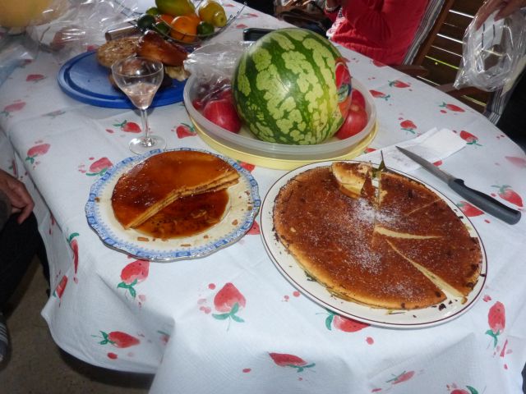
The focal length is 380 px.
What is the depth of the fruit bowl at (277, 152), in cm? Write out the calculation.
Edges: (191, 122), (377, 125)
Actual size parallel to the image plane ≈ 37.1 cm
Apparent size = sqrt((377 - 191)^2 + (125 - 122)^2) = 186 px
Distance from the camera = focal length * actual size / apparent size = 380 * 37.1 / 186 = 75.8 cm
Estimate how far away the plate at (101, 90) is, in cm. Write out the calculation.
Edges: (64, 63), (181, 101)
Actual size parallel to the image plane ≈ 27.8 cm
Apparent size = sqrt((181 - 64)^2 + (101 - 63)^2) = 123 px
Distance from the camera = focal length * actual size / apparent size = 380 * 27.8 / 123 = 85.9 cm
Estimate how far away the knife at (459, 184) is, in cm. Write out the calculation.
Edges: (396, 148), (520, 217)
Actual size parallel to the image plane ≈ 23.9 cm
Apparent size = sqrt((520 - 396)^2 + (217 - 148)^2) = 142 px
Distance from the camera = focal length * actual size / apparent size = 380 * 23.9 / 142 = 64.0 cm
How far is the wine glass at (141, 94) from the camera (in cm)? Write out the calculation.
Edges: (132, 55), (156, 149)
Actual size parallel to the image plane ≈ 15.7 cm
Apparent size = sqrt((156 - 132)^2 + (149 - 55)^2) = 97 px
Distance from the camera = focal length * actual size / apparent size = 380 * 15.7 / 97 = 61.5 cm
